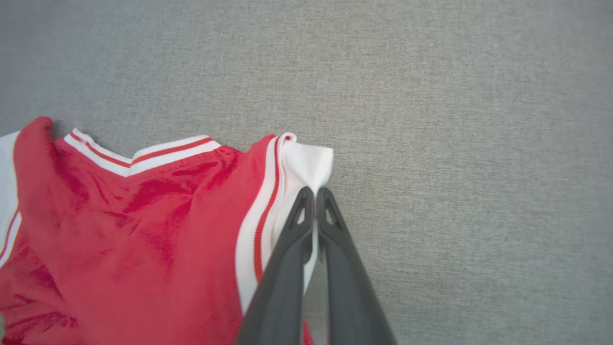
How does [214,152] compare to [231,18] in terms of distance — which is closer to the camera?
[214,152]

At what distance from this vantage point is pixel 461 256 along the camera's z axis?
0.487ft

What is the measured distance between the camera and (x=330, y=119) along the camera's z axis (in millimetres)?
172

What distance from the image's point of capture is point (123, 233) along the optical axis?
167mm

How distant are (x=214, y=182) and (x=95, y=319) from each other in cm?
12.4

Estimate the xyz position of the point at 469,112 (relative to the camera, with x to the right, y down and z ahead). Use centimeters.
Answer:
(11.5, -4.1, 16.3)

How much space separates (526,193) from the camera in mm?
150

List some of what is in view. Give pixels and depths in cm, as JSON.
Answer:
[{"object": "white sleeve", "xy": [306, 162], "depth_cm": 11.1}]

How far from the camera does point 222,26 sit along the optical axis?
20.1 cm

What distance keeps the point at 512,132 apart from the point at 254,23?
21.5 cm

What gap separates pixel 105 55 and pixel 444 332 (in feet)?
1.160

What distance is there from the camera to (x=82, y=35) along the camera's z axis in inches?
8.80

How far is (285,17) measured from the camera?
195 millimetres

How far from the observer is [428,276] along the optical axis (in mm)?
149

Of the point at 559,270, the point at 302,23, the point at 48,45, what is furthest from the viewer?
the point at 48,45

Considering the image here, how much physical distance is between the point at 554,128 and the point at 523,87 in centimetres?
3.5

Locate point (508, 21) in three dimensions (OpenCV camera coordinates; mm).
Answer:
(159, -117, 175)
